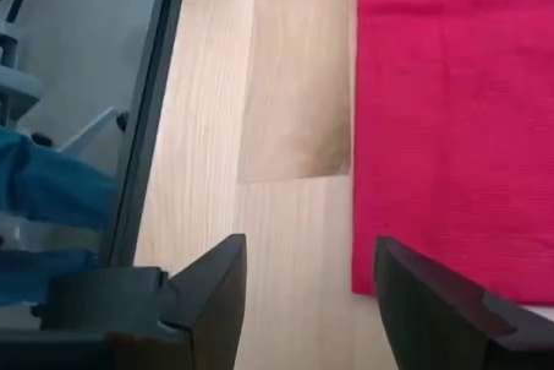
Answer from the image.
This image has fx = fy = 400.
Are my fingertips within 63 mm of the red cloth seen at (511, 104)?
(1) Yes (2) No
2
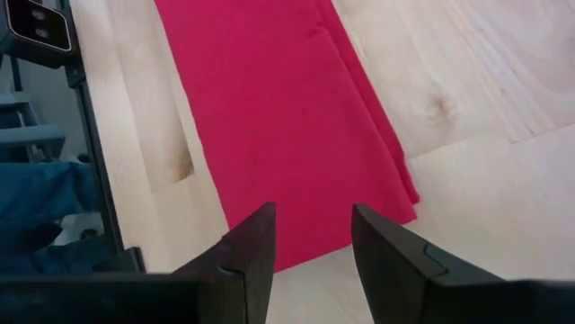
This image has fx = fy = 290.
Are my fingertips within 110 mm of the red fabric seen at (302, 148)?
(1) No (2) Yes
2
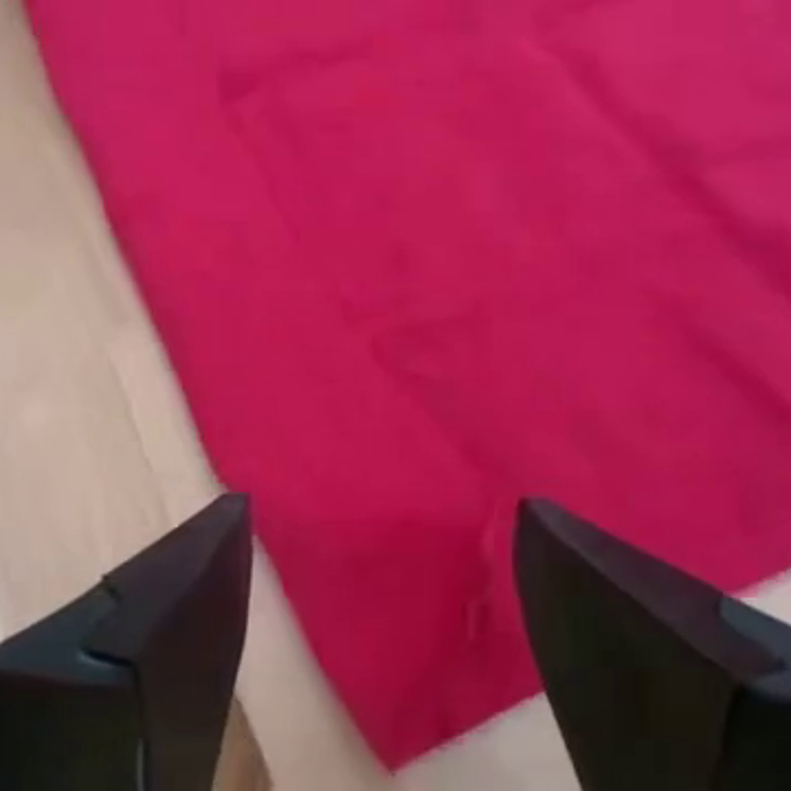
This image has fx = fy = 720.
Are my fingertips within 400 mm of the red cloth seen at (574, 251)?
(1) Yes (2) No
1
